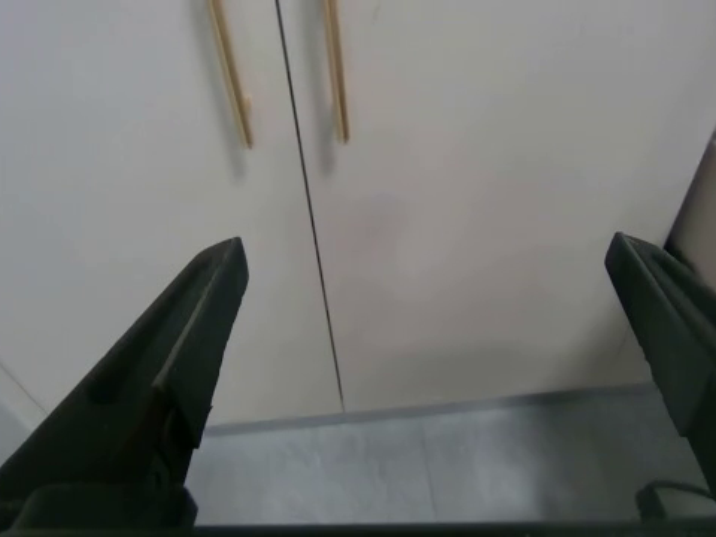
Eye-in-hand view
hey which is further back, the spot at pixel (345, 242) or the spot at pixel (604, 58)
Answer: The spot at pixel (345, 242) is the more distant one.
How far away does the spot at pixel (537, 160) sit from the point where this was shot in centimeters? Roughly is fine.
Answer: The spot at pixel (537, 160) sits about 46 centimeters away.
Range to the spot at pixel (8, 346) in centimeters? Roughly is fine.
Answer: That's 55 centimeters.
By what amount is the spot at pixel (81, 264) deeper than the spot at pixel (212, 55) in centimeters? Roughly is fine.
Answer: Roughly 12 centimeters farther from the camera.
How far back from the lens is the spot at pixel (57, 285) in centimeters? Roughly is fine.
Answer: The depth is 50 centimeters.
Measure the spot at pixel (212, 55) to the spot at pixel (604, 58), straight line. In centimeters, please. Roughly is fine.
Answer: Around 32 centimeters, point to point.
